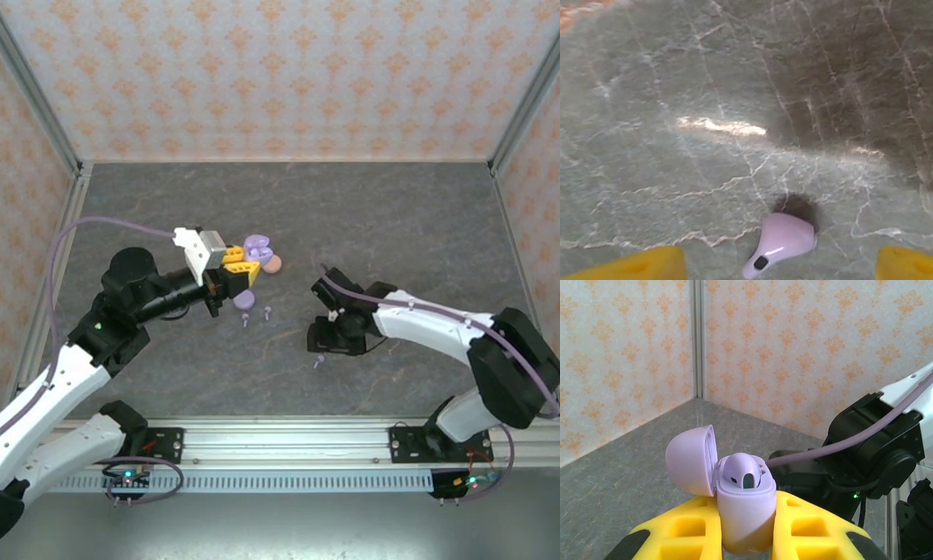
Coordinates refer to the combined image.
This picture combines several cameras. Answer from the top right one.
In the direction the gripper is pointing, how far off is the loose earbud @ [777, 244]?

2.1 cm.

